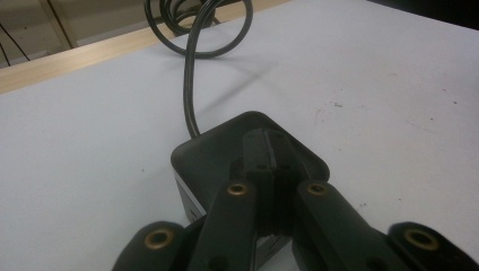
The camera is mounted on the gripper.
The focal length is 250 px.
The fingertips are 6.4 cm off the table.
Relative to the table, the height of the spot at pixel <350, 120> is 0.0 cm.
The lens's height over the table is 15.0 cm.
